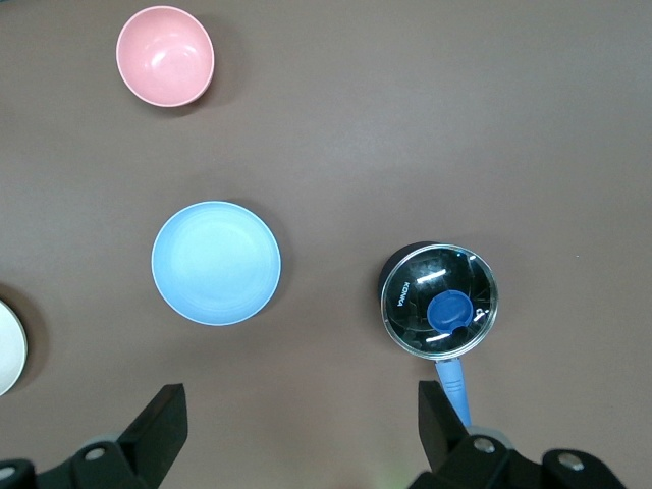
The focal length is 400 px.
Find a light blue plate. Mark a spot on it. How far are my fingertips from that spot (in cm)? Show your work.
Where the fingertips would meet: at (302, 389), depth ≈ 16.4 cm
Light blue plate: at (216, 255), depth ≈ 63.7 cm
Ahead = object depth − fingertip depth = 63.7 − 16.4 = 47.3 cm
Right of the fingertips ≈ -17.0 cm
Down from the fingertips ≈ -4.5 cm
Total distance = √(ahead² + right² + down²) = √(47.3² + (-17.0)² + (-4.5)²) = 50.5 cm
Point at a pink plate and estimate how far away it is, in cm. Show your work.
Location: (164, 51)
Edge pixels: (116, 56), (213, 56)
Size in pixels = 213 − 116 = 97 px
Actual size ≈ 13.3 cm
Distance from the camera = focal length × actual size / size in pixels = 400 × 13.3 / 97 = 54.8 cm
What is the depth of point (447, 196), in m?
0.627
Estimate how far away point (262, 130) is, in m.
0.612
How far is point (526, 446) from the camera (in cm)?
68.9
